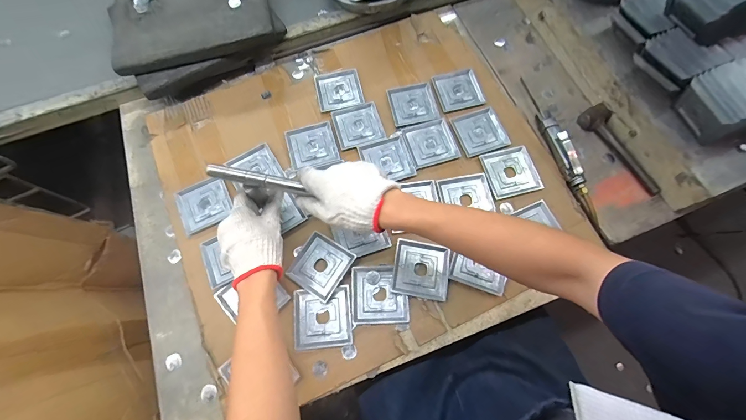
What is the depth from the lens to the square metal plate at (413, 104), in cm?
65.8
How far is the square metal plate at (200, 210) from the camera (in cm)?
59.7
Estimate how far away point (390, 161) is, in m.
0.61
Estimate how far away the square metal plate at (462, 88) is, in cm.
67.0
